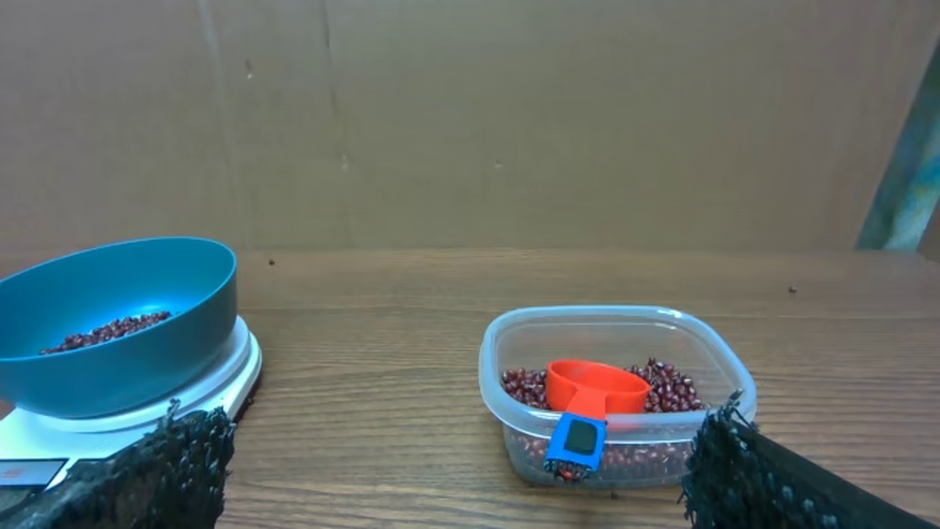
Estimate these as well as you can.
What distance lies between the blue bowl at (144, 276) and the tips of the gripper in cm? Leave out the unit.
41.4
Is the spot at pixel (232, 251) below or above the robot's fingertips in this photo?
Above.
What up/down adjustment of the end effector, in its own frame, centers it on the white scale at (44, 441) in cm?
down by 16.3
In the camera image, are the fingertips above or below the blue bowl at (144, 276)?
Below.
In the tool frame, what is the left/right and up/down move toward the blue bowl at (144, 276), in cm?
left by 27.7, down by 10.8
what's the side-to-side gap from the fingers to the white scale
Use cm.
left by 27.5
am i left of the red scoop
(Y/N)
Y.
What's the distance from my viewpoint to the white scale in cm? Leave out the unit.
30.8
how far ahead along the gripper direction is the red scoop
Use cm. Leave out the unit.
14.1
